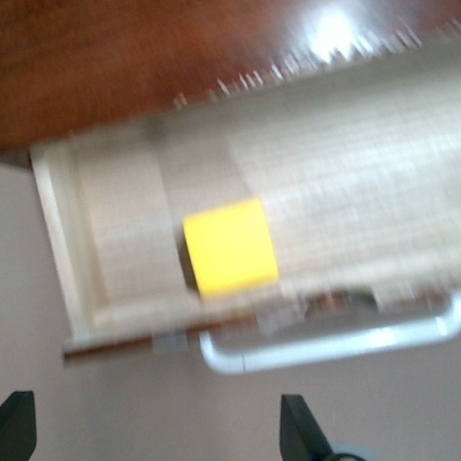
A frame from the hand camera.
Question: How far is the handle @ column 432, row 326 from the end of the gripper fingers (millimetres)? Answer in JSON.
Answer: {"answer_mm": 182}

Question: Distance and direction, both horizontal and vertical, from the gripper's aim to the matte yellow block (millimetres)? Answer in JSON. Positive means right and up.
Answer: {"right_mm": 35, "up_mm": 57}

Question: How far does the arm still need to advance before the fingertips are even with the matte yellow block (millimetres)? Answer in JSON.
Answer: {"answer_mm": 91}

